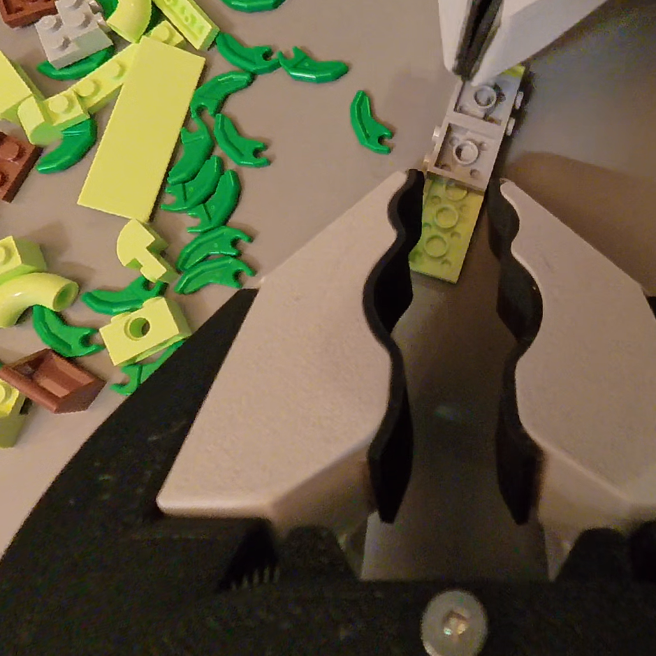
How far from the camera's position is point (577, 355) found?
0.258 feet

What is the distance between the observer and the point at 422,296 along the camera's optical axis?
0.15 meters

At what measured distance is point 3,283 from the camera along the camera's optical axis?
0.523ft

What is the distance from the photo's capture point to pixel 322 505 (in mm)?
71

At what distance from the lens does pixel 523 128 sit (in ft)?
0.47

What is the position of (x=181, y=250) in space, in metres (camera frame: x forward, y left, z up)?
(0.157, 0.035, 0.022)

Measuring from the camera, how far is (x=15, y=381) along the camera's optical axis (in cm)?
14.9

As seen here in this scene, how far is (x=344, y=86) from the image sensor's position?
0.15 m

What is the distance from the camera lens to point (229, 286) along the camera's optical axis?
0.15m

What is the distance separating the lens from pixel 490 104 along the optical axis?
0.451 ft

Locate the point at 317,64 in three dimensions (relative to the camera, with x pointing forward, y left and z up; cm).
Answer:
(15.3, 0.2, 7.4)
